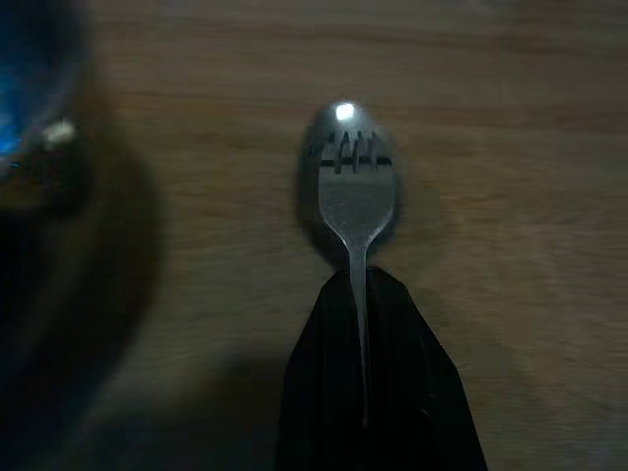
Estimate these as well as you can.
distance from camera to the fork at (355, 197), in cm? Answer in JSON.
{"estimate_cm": 11.7}
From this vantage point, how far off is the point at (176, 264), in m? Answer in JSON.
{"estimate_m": 0.111}
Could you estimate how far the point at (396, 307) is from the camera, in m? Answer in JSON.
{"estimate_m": 0.082}
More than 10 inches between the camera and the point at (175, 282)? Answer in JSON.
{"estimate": false}
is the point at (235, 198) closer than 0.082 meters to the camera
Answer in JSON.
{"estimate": false}
